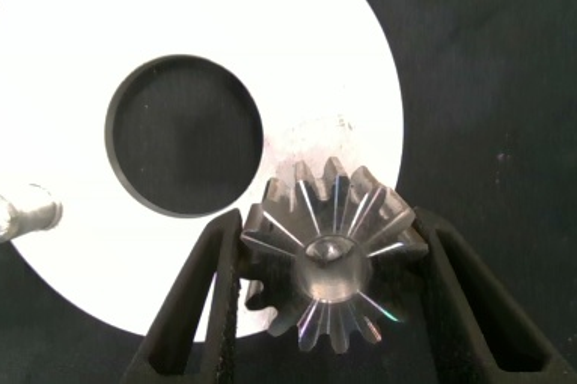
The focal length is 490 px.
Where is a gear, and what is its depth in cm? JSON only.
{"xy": [327, 232], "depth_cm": 10.2}
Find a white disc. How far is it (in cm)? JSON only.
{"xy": [288, 29], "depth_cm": 14.5}
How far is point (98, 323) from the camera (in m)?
0.179
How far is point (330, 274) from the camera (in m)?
0.102
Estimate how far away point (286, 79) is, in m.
0.148
